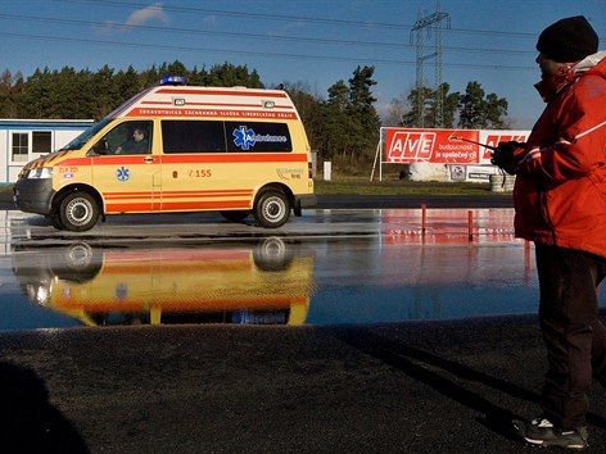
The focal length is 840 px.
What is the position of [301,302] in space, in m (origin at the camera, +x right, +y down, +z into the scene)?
(-0.02, 0.70, 7.83)

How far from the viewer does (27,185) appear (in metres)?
15.0

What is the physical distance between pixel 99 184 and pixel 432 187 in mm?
28285

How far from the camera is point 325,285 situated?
29.0 feet

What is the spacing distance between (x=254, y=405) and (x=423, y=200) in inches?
983

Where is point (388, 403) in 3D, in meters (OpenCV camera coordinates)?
(0.47, 0.98, 4.64)

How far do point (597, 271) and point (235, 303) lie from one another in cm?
419

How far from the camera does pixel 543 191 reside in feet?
13.1

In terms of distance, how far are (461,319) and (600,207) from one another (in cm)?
313

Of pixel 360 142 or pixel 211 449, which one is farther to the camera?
pixel 360 142

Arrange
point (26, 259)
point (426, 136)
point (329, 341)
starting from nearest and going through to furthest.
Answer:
1. point (329, 341)
2. point (26, 259)
3. point (426, 136)

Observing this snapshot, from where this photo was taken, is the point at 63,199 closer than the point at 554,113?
No

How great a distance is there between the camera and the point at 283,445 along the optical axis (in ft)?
13.1

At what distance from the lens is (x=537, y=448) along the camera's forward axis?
13.0 feet

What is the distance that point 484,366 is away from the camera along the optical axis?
5455mm

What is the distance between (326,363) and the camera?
5478mm

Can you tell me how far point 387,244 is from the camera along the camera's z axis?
42.9 ft

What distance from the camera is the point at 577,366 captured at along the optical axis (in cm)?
394

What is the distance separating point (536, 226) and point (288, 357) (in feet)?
7.22

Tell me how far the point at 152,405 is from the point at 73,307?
3.12 m

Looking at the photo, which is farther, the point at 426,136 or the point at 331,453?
the point at 426,136

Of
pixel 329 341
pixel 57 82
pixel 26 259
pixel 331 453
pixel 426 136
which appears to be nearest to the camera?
pixel 331 453

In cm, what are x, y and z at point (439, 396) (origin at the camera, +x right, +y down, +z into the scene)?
(78, 97, 476)
